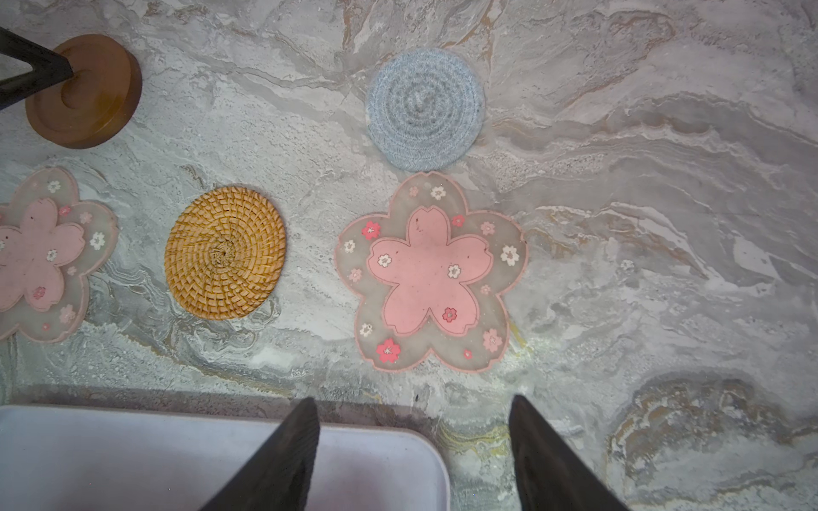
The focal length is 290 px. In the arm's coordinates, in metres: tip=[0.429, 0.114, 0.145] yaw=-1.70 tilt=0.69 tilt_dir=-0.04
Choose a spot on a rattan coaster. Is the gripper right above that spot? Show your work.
Rattan coaster: at (226, 247)
Where the gripper would land: (423, 360)
Error right in the picture ≈ -0.167 m
Error up in the picture ≈ 0.084 m
Picture right, in the arm's axes = (cos(yaw), sin(yaw)) = (cos(-1.70), sin(-1.70)) = (-0.129, -0.992)
Picture up, in the arm's axes = (-sin(yaw), cos(yaw)) = (0.992, -0.129)
Move = error right × picture right + error up × picture up = -0.167 × (-0.129, -0.992) + 0.084 × (0.992, -0.129) = (0.105, 0.155) m
Target = tip + move = (0.429, 0.114) + (0.105, 0.155) = (0.534, 0.269) m
Length of the move = √(0.105² + 0.155²) = 0.187 m
Lined up (within 0.02 m)? 0.187 ≥ 0.02, so no
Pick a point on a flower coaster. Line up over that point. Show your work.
Flower coaster: at (430, 261)
Where the gripper would land: (423, 360)
Error right in the picture ≈ 0.007 m
Error up in the picture ≈ 0.071 m
Picture right, in the arm's axes = (cos(yaw), sin(yaw)) = (cos(-1.70), sin(-1.70)) = (-0.129, -0.992)
Picture up, in the arm's axes = (-sin(yaw), cos(yaw)) = (0.992, -0.129)
Move = error right × picture right + error up × picture up = 0.007 × (-0.129, -0.992) + 0.071 × (0.992, -0.129) = (0.070, -0.016) m
Target = tip + move = (0.429, 0.114) + (0.070, -0.016) = (0.499, 0.098) m
Length of the move = √(0.070² + (-0.016)²) = 0.072 m
Lined up already (within 0.02 m)? 0.072 ≥ 0.02, so no
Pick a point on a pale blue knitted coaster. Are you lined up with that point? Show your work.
Pale blue knitted coaster: at (424, 94)
Where the gripper would land: (423, 360)
Error right in the picture ≈ 0.003 m
Error up in the picture ≈ 0.211 m
Picture right, in the arm's axes = (cos(yaw), sin(yaw)) = (cos(-1.70), sin(-1.70)) = (-0.129, -0.992)
Picture up, in the arm's axes = (-sin(yaw), cos(yaw)) = (0.992, -0.129)
Move = error right × picture right + error up × picture up = 0.003 × (-0.129, -0.992) + 0.211 × (0.992, -0.129) = (0.209, -0.030) m
Target = tip + move = (0.429, 0.114) + (0.209, -0.030) = (0.638, 0.084) m
Length of the move = √(0.209² + (-0.030)²) = 0.211 m
Lined up (within 0.02 m)? 0.211 ≥ 0.02, so no
